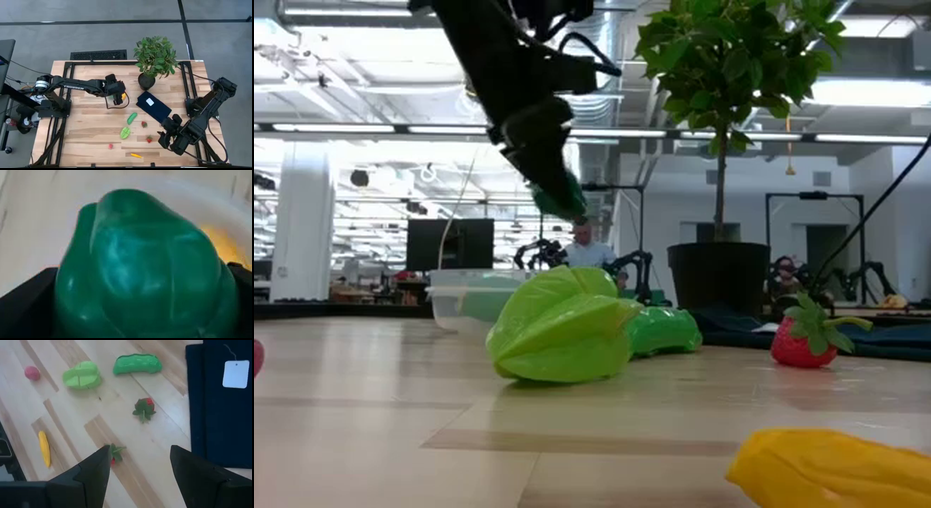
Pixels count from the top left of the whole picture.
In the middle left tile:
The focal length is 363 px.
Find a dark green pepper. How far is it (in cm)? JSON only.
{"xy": [144, 291], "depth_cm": 7.7}
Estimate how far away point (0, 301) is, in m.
0.081
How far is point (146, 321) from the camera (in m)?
0.077
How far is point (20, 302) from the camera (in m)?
0.080
